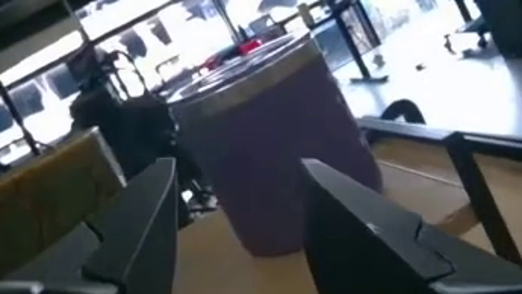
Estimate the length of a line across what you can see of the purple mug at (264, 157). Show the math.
Physical size ≈ 9.2 cm
Endpoints: (213, 189), (348, 108)
Size in pixels = √((348 − 213)² + (189 − 108)²) = 157 px
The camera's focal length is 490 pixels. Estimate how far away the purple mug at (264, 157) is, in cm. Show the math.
Distance = focal length × physical size / size in pixels = 490 × 9.2 / 157 = 28.7 cm
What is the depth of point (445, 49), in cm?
488.0
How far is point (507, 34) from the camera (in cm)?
383.5
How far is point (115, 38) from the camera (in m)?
4.741
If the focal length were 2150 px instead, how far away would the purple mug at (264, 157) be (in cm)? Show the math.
Distance = focal length × physical size / size in pixels = 2150 × 9.2 / 157 = 126.0 cm
